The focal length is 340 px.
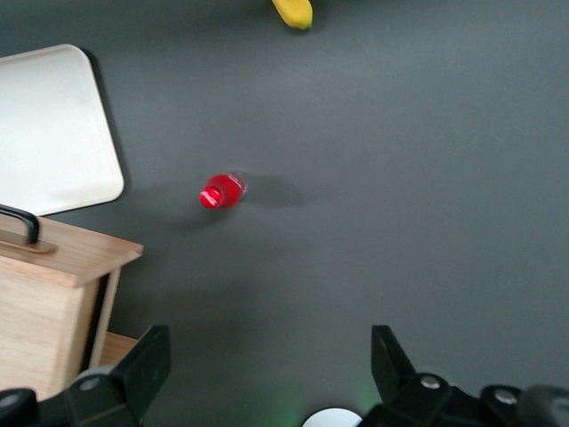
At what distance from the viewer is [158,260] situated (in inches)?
25.13

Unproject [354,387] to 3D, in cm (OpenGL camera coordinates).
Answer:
(13.3, -35.0, -68.8)

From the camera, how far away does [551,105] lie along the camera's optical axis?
1.975 ft

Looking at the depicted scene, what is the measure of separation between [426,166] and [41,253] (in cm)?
58.2

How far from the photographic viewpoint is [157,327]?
0.453ft

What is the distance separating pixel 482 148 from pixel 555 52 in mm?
197

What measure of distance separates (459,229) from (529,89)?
272 mm

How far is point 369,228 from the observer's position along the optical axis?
634 millimetres

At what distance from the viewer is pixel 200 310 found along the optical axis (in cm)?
65.6

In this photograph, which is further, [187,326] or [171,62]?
[187,326]

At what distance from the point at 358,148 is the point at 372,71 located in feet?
0.432

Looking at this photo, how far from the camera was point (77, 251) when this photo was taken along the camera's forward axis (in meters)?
0.366

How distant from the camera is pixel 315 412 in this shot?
0.696 meters

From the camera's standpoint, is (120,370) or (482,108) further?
(482,108)

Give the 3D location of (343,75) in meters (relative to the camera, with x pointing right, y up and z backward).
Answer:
(0.095, 0.240, -0.589)

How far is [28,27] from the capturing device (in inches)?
22.46

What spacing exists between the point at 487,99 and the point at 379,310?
432 millimetres

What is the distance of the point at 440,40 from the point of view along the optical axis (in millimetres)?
582

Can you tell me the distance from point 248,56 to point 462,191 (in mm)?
452

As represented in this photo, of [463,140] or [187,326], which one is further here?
[187,326]

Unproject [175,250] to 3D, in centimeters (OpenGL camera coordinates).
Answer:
(-21.0, -6.8, -63.6)
